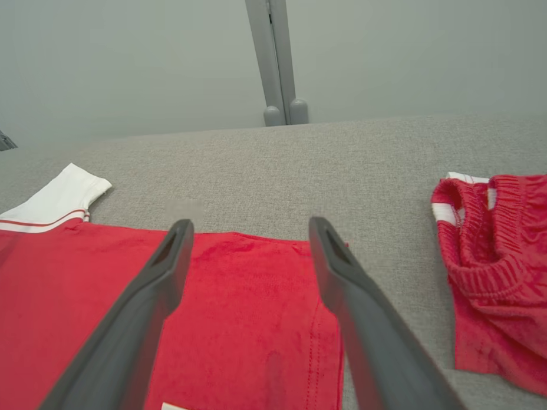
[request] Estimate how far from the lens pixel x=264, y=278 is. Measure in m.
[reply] The camera is 0.220 m from pixel x=264, y=278.
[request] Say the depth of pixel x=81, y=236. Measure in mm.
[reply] Roughly 275 mm from the viewpoint.
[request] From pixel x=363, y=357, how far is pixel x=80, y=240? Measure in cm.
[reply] Straight line: 29.6 cm.
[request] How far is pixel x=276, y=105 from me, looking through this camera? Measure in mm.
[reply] About 649 mm.
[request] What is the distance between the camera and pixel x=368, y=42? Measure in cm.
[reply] Looks like 54.3 cm.
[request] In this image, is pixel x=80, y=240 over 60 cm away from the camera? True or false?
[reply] False.
